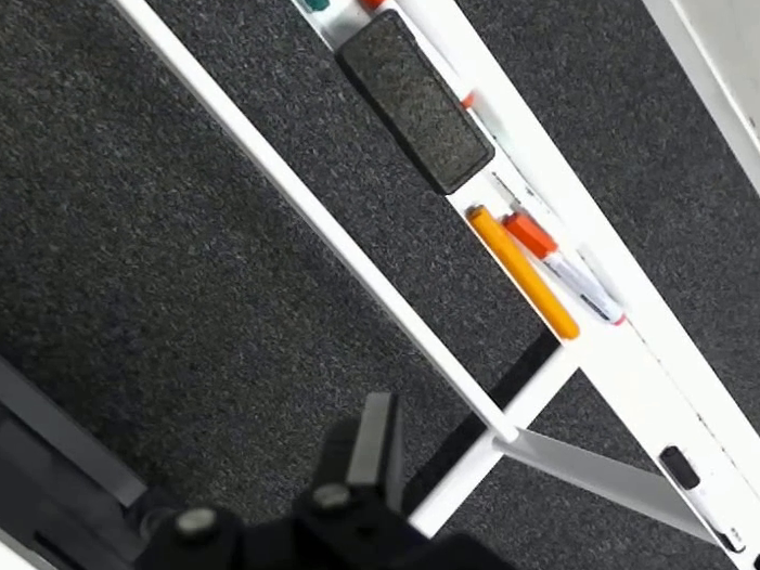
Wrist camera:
- Given the location of the orange marker at <487, 227>, what camera-frame translation (left/right, up/down, forward/back) would bring the black eraser at <381, 59> to it? (in millimetres) Roughly is fine. Count left and down and forward as positive.
= -75, +104, +74
- Is the black eraser too wide to fit in the gripper, which opens to 20 millimetres? (Y/N)
= Y.
